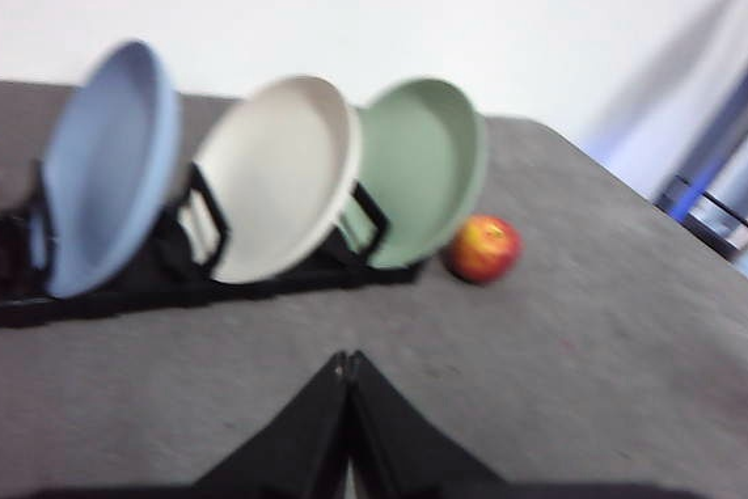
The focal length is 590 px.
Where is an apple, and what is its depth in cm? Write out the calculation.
Pixel: (482, 248)
Edge pixels: (461, 281), (504, 222)
Span in the image = sqrt((504 - 461)**2 + (281 - 222)**2) = 73 px
Physical span ~ 7.9 cm
Depth = focal length * physical span / span in the image = 590 * 7.9 / 73 = 63.8 cm
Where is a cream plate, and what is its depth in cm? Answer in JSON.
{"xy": [277, 176], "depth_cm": 54.0}
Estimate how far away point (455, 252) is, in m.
0.642
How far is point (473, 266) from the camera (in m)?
0.629
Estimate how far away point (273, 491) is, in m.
0.062
